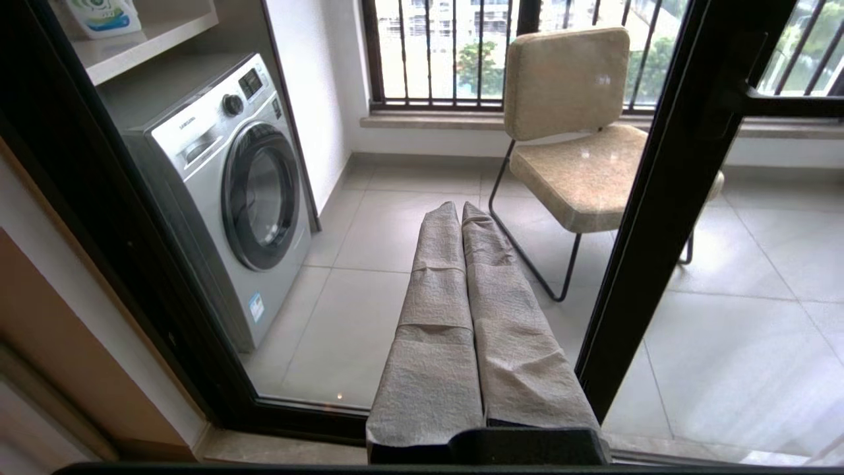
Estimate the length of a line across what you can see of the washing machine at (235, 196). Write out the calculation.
True span ≈ 83.6 cm
Endpoints: (174, 57), (282, 303)
Span in pixels = √((282 − 174)² + (303 − 57)²) = 269 px
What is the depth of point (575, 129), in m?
1.68
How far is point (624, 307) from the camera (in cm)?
68.6
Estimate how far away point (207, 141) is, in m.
1.08
